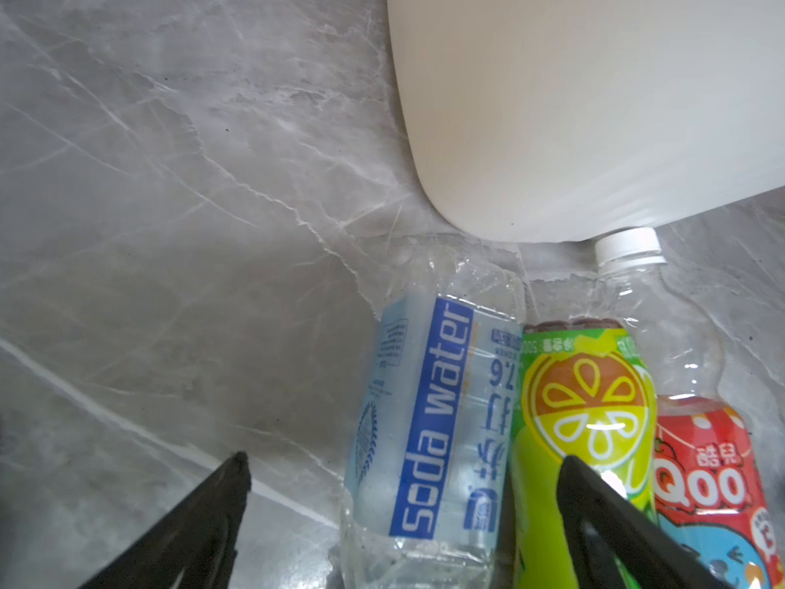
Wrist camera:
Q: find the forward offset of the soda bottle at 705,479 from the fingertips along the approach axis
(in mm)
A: 31mm.
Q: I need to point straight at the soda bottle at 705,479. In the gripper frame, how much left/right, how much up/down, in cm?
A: Right: 13.3cm, down: 4.6cm.
